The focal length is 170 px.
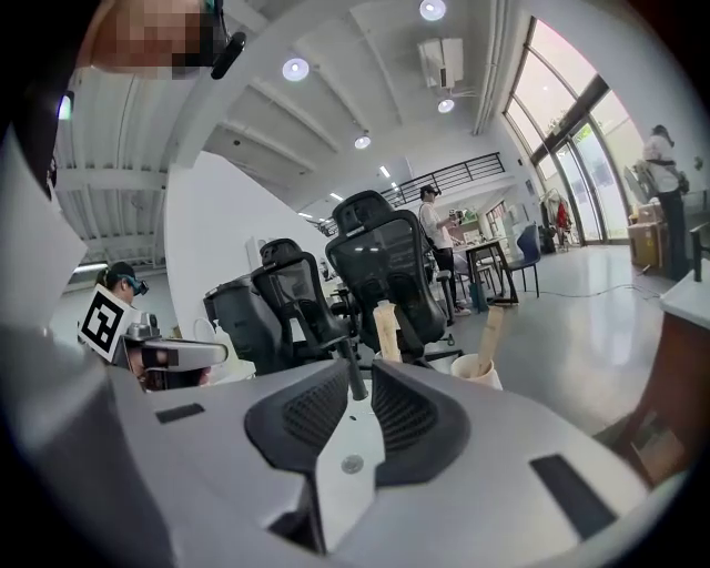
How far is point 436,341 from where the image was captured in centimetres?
77.1

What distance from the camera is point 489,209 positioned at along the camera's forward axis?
15.226ft

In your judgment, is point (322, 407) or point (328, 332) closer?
point (322, 407)

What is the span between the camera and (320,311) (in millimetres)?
1030

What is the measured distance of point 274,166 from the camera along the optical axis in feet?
16.540

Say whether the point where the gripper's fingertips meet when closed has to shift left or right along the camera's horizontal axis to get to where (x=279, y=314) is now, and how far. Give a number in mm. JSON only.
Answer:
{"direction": "left", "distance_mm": 556}

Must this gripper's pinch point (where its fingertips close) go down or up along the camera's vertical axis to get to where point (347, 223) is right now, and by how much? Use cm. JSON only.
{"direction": "up", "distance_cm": 31.2}

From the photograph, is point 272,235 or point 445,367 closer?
point 445,367

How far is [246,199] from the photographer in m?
2.657

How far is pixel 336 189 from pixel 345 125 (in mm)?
2260

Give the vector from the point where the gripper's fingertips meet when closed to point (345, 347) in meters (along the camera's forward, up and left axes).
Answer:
(0.294, -0.117, 0.031)

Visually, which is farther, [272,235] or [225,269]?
[272,235]

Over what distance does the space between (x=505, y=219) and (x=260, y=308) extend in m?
6.456

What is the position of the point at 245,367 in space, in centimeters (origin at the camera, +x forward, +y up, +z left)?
(76.7, -49.3, 64.7)

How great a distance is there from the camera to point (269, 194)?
328.7cm

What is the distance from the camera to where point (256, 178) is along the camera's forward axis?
4932mm

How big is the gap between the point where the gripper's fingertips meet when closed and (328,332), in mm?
983

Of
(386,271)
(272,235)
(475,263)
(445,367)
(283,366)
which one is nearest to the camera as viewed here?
(386,271)

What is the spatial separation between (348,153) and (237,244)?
203.91 inches

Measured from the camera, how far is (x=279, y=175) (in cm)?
547.1

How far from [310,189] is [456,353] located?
6.973 metres

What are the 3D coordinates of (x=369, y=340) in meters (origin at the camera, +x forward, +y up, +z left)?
(0.884, -0.328, -0.049)

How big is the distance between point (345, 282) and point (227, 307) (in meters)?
0.998

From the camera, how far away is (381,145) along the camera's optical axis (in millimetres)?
4898

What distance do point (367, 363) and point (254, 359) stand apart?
95.7 centimetres

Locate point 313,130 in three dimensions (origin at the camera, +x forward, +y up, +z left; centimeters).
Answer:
(417.3, 478.5, 151.8)

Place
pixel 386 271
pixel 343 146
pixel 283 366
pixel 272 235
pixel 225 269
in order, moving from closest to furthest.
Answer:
1. pixel 386 271
2. pixel 283 366
3. pixel 225 269
4. pixel 272 235
5. pixel 343 146
